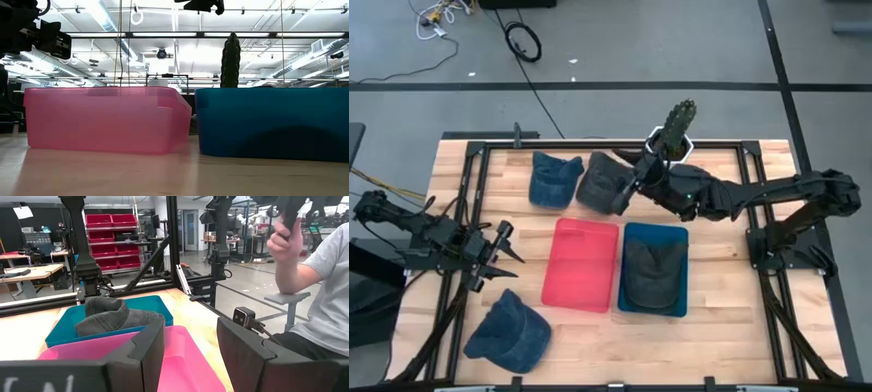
fingertips to the pink bin at [191, 348] along approach axis (cm) = 17.7
